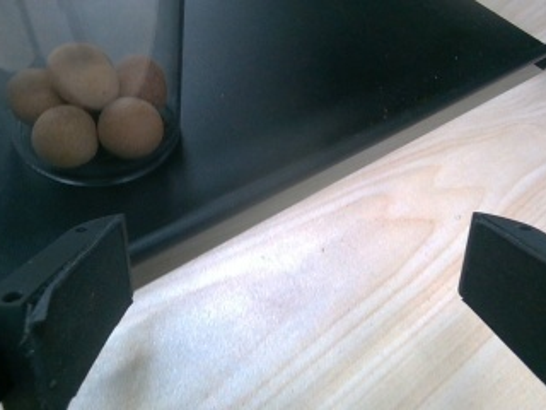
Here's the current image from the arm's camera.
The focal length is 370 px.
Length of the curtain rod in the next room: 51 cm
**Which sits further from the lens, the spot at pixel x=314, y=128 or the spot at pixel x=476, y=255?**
the spot at pixel x=314, y=128

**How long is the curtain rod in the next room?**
51 cm

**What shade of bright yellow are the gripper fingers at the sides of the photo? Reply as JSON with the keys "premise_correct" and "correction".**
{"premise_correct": false, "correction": "The gripper fingers are black, not bright yellow."}

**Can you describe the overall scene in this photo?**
A clear glass container holding several brown, rounded objects stands on a flat black surface. Beside that surface is pale wood with a visible grain. Two dark gripper fingers reach in from the left and right edges.

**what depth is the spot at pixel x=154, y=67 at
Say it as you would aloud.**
one hundred eighteen millimetres

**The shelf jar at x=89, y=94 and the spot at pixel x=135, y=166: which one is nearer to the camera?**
the shelf jar at x=89, y=94

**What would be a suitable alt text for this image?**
A gripper's view of a clear container of brown balls on a black surface beside pale wood.

